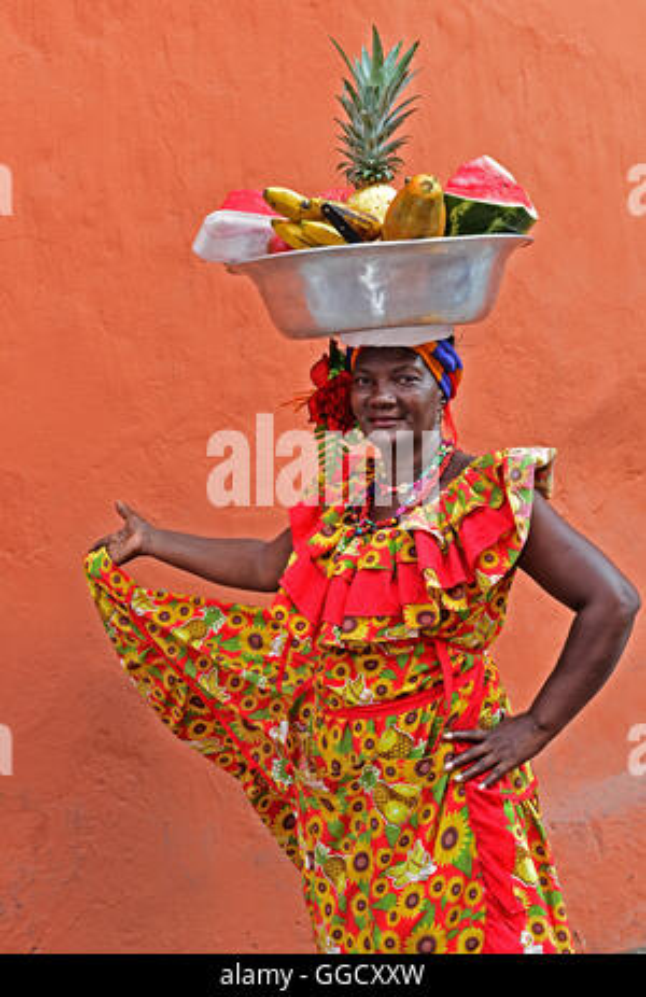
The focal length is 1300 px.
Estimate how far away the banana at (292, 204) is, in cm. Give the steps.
Endpoints: (262, 196), (321, 213)
Physical size ≈ 12.7 cm
Size in pixels = √((321 - 262)² + (213 - 196)²) = 61 px
Depth = focal length · physical size / size in pixels = 1300 · 12.7 / 61 = 270.7 cm
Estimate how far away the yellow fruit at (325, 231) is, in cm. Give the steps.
Endpoints: (300, 236), (340, 233)
Physical size ≈ 8.1 cm
Size in pixels = √((340 - 300)² + (236 - 233)²) = 40 px
Depth = focal length · physical size / size in pixels = 1300 · 8.1 / 40 = 263.2 cm
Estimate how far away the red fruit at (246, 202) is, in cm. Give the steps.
Endpoints: (221, 204), (273, 212)
Physical size ≈ 11.3 cm
Size in pixels = √((273 - 221)² + (212 - 204)²) = 53 px
Depth = focal length · physical size / size in pixels = 1300 · 11.3 / 53 = 277.2 cm
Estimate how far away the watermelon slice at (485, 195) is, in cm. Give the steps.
Endpoints: (445, 213), (537, 213)
Physical size ≈ 18.9 cm
Size in pixels = 537 - 445 = 92 px
Depth = focal length · physical size / size in pixels = 1300 · 18.9 / 92 = 267.1 cm
